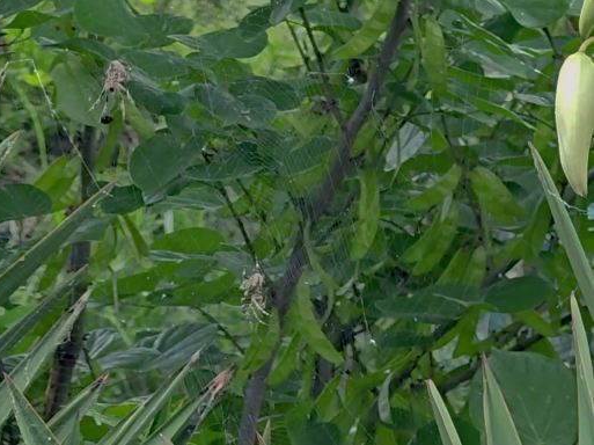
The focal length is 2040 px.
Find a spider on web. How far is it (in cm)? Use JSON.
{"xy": [114, 89], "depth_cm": 153.7}
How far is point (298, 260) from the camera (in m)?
1.633
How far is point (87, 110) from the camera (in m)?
1.549
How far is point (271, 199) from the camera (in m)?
1.690
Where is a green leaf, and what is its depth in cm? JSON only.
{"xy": [366, 216], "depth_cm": 154.9}
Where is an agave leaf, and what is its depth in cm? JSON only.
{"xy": [75, 413], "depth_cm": 132.4}
